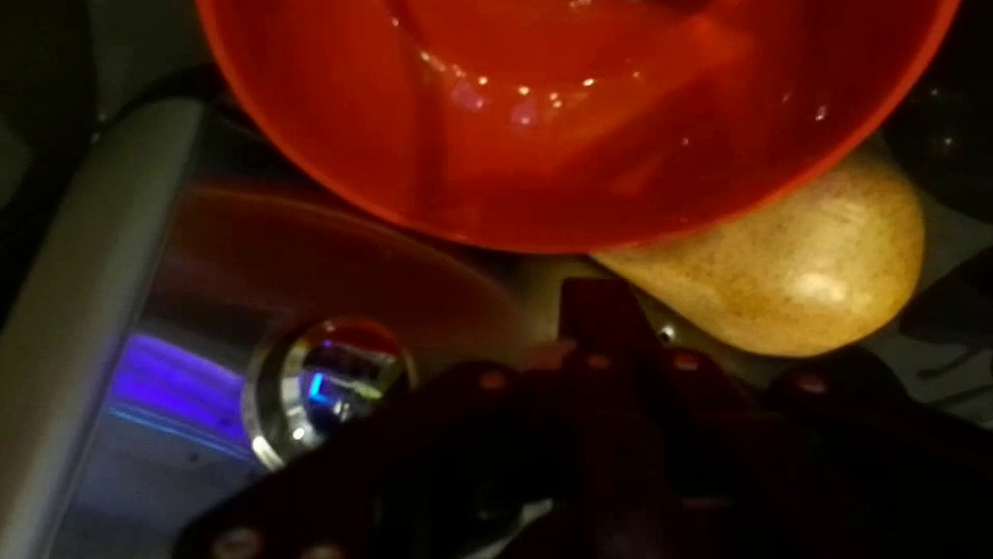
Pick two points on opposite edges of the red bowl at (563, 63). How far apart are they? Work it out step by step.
Actual size ≈ 13.4 cm
Opposite edges: (222, 66), (925, 66)
Size in pixels = 925 − 222 = 703 px
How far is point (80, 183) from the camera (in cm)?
19.8
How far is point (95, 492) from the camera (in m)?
0.15
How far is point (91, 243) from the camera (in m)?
0.17
